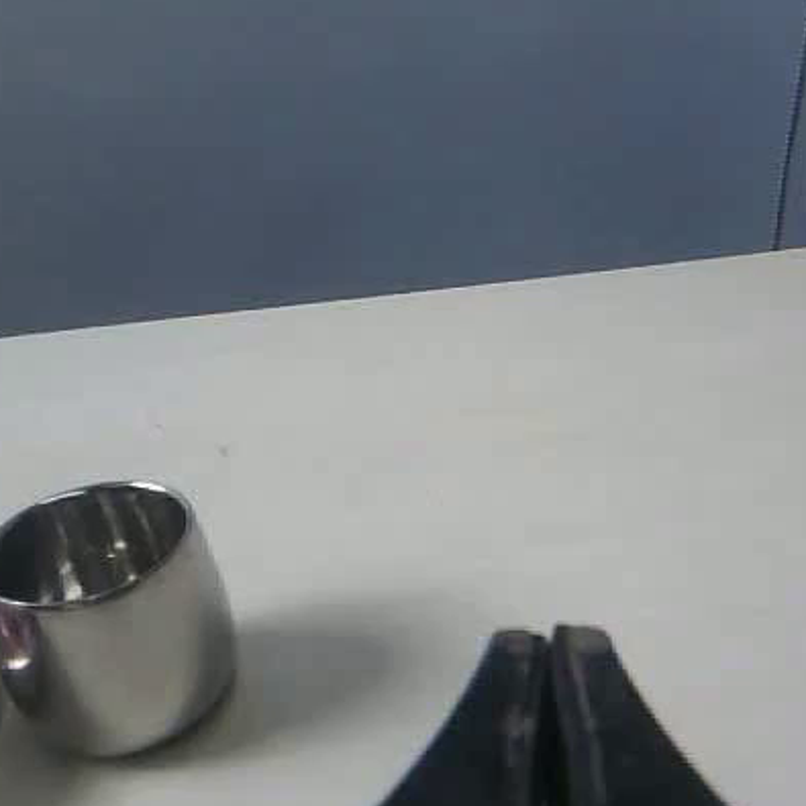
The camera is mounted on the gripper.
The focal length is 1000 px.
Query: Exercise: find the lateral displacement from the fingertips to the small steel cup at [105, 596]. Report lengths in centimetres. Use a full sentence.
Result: To be in line with the small steel cup at [105, 596], the fingertips should slide 14 centimetres left.
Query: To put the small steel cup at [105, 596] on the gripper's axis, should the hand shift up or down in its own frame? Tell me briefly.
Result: Move down.
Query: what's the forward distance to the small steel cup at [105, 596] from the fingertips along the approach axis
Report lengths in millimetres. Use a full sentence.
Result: Along the gripper's pointing direction, the small steel cup at [105, 596] lies ahead of the fingertips by 174 millimetres.
